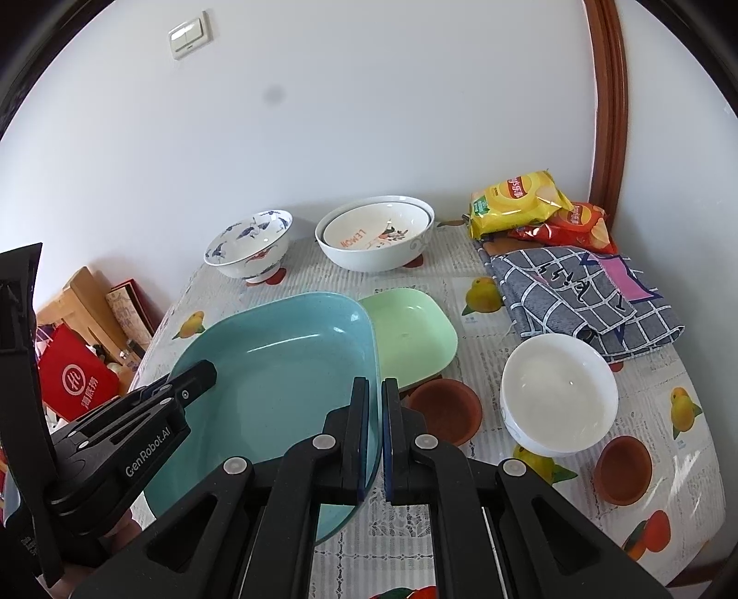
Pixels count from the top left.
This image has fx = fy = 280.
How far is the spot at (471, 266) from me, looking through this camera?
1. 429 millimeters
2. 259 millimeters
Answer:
1.
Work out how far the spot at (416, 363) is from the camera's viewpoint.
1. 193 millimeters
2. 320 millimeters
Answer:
2.
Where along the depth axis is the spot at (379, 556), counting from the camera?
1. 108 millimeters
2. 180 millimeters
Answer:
2.
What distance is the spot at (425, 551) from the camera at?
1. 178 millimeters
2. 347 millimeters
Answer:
1.
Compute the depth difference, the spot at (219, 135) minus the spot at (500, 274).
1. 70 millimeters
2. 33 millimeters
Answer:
1.
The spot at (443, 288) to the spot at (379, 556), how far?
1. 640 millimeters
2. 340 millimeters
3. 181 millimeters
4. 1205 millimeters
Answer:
2.
